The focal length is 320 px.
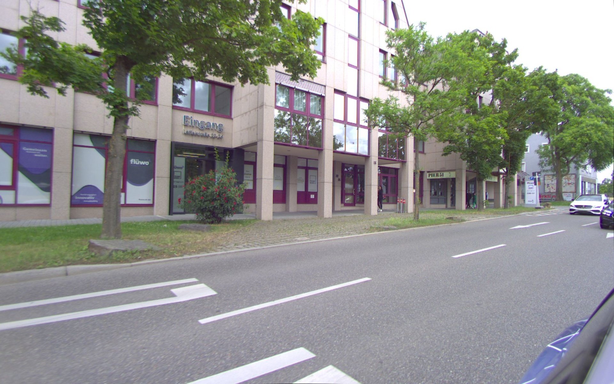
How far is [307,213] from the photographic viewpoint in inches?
700

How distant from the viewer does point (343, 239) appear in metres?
9.39

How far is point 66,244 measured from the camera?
701 cm

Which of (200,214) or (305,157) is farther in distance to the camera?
(305,157)

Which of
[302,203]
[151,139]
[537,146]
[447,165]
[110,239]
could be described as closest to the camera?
[110,239]

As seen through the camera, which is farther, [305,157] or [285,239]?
[305,157]

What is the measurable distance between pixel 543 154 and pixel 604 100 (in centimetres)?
1043

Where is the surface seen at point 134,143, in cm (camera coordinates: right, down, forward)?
(-764, -194, 1440)

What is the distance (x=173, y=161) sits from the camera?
15.4 metres

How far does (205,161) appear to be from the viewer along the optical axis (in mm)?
19771

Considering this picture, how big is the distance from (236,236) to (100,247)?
12.8ft

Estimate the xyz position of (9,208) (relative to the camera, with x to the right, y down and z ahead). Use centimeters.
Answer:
(-1098, 72, 1186)

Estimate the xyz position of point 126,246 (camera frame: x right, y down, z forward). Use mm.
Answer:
(-3624, 1148, 6524)

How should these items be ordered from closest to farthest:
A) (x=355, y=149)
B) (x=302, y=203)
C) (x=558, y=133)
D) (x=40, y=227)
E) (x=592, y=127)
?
(x=40, y=227), (x=355, y=149), (x=302, y=203), (x=592, y=127), (x=558, y=133)

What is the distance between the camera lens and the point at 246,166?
17890mm

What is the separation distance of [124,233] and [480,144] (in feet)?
75.2

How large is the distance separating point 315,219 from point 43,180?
11.3 metres

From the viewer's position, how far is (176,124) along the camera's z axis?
15.3 metres

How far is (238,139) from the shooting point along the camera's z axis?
16444 millimetres

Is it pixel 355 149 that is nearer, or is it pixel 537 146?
pixel 355 149

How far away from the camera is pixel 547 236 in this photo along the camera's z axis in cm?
1060

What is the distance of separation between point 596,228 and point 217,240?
15124 millimetres

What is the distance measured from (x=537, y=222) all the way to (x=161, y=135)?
18.3m
